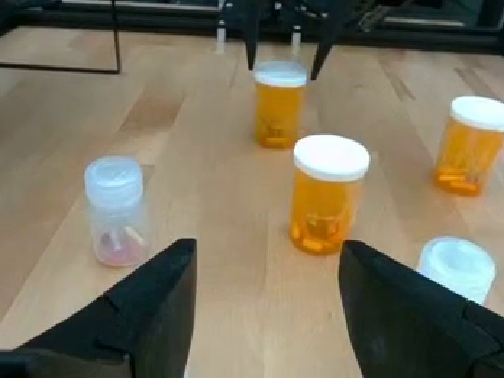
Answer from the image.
Reading the scene right to left like a line of text, which comes first, the white bottle at (x=113, y=173) or the orange bottle at (x=483, y=119)?
the orange bottle

To grab the white bottle at (x=113, y=173) from the side while staying clear of the orange bottle at (x=483, y=119), approach from its right or left side, camera's view?
left

